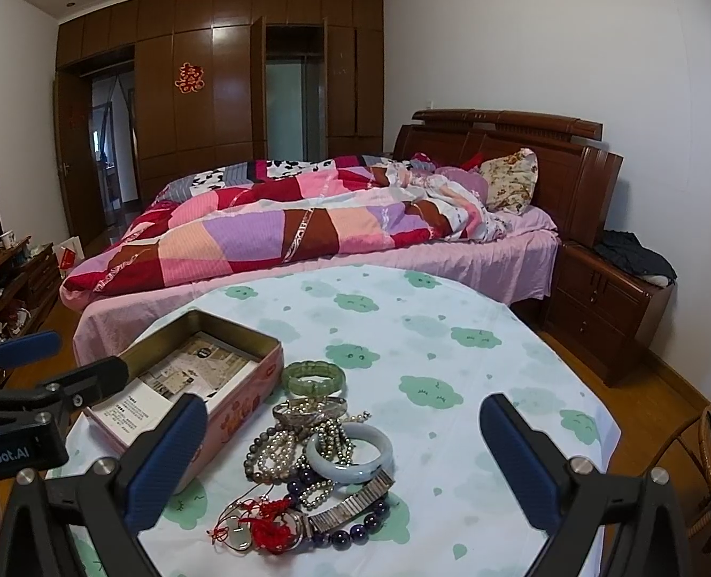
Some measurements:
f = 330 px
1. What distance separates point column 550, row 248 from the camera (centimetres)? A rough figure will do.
Maybe 128 centimetres.
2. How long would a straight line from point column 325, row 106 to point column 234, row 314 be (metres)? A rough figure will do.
approx 3.15 metres
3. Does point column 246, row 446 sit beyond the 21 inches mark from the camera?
no
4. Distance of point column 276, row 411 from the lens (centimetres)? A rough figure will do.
I'd say 28 centimetres.
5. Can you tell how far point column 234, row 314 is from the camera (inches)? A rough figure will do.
18 inches.
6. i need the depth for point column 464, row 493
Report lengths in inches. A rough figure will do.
9 inches or so.
